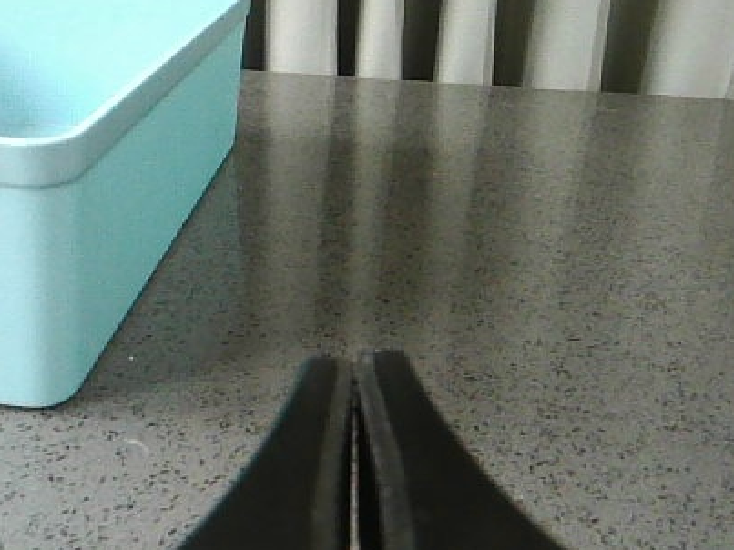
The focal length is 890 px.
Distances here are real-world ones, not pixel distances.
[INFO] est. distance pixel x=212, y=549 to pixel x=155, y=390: 0.278 metres.
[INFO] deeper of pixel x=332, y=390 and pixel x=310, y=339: Pixel x=310, y=339.
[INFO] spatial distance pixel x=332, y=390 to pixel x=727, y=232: 0.448 metres.
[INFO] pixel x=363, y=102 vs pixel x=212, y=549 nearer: Pixel x=212, y=549.
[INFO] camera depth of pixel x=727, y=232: 0.499 metres.
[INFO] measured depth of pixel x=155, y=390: 0.343 metres.
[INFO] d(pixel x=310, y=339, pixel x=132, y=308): 0.081 metres.
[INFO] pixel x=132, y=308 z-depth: 0.395 metres.
